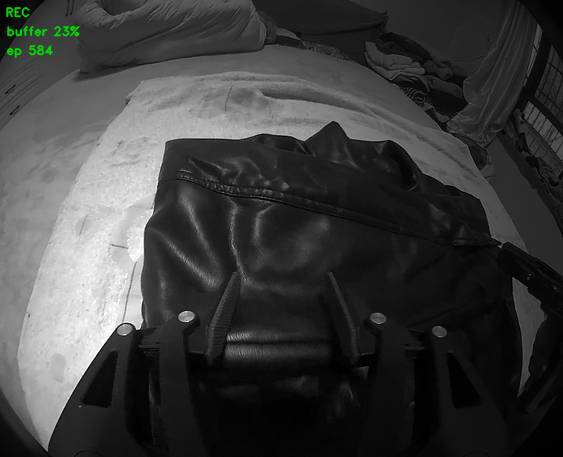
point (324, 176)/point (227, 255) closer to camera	point (227, 255)
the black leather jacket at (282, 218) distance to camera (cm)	14
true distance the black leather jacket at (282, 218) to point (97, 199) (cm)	18
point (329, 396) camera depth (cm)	9
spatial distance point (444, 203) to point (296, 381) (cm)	24
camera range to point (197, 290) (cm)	11
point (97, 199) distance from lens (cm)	16
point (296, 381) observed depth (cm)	9
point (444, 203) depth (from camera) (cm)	20
